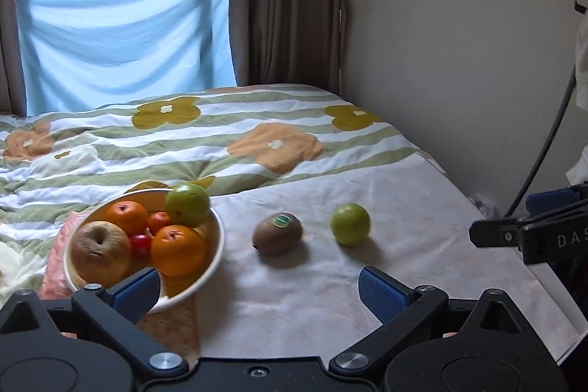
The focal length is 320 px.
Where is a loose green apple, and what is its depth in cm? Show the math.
Pixel: (350, 224)
Edges: (350, 203), (350, 247)
Apparent size = 247 - 203 = 44 px
Real size ≈ 5.4 cm
Distance from the camera = focal length · real size / apparent size = 320 · 5.4 / 44 = 39.3 cm
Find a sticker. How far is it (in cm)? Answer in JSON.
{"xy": [282, 220], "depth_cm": 37.2}
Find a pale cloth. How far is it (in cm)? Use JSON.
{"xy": [307, 311], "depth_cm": 31.2}
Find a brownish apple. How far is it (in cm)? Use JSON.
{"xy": [101, 252], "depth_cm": 28.9}
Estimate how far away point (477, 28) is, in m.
0.705
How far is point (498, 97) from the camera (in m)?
0.719
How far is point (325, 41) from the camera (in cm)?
145.0
